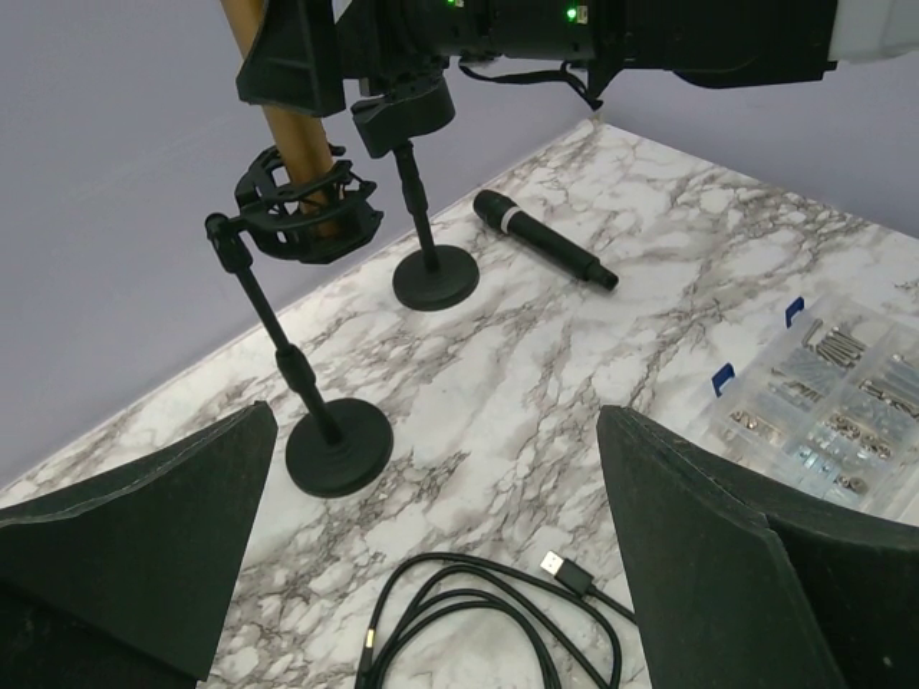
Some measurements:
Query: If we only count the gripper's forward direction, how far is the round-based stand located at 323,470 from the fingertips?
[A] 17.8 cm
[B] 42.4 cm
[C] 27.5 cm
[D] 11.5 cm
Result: [A] 17.8 cm
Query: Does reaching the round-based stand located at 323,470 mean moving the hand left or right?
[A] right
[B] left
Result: [B] left
